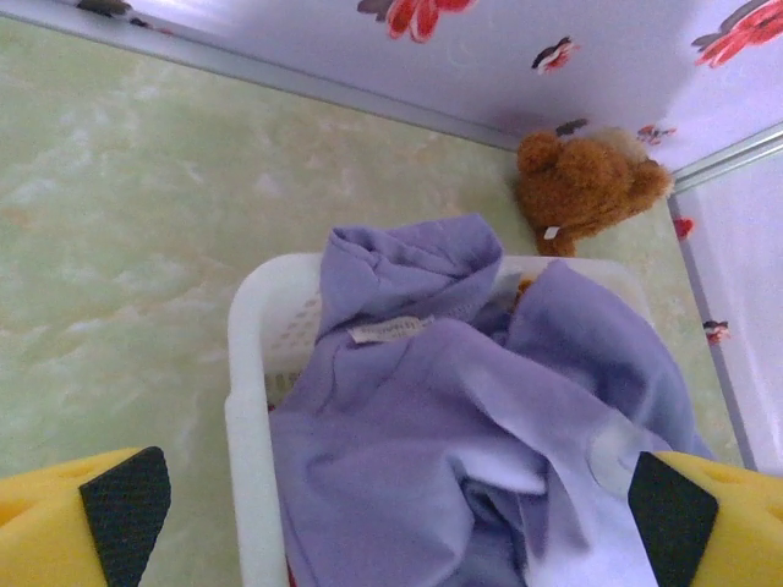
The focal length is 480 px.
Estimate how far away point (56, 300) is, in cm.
25.8
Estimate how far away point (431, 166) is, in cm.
45.5
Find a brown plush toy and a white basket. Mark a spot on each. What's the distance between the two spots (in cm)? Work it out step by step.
Brown plush toy: pixel (582, 184), depth ≈ 44.6 cm
White basket: pixel (275, 308), depth ≈ 22.8 cm
Difference across the image ≈ 25.7 cm
Depth difference = 44.6 - 22.8 = 21.8 cm
Total distance = √(difference across the image² + depth difference²) = √(25.7² + 21.8²) = 33.7 cm
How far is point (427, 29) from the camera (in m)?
0.39
